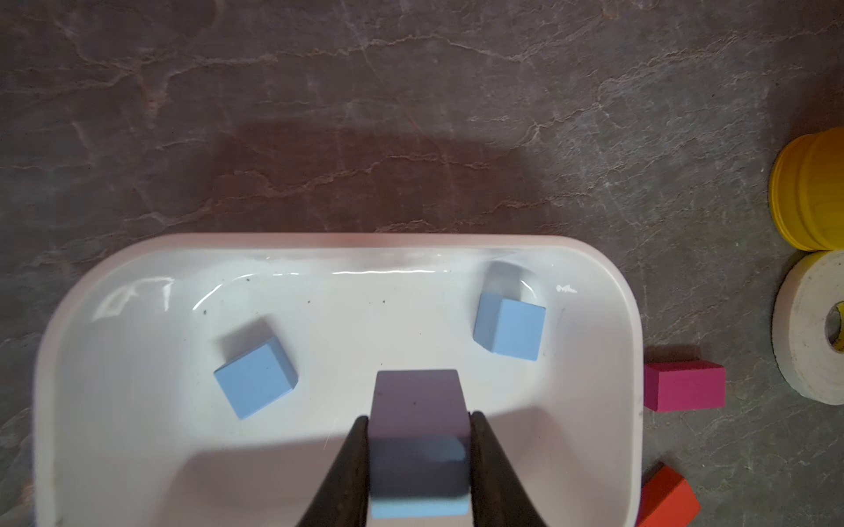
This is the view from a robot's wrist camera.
- To move the wood block at pixel (687, 385) onto the spot of the blue cube at pixel (511, 321) by the shortest path, which way does it go in the image, left or right?
= left
- A person stands opposite the camera, facing it. Is 'reach left from the blue cube at pixel (511, 321)' the right advice for getting the wood block at pixel (687, 385)?
= yes
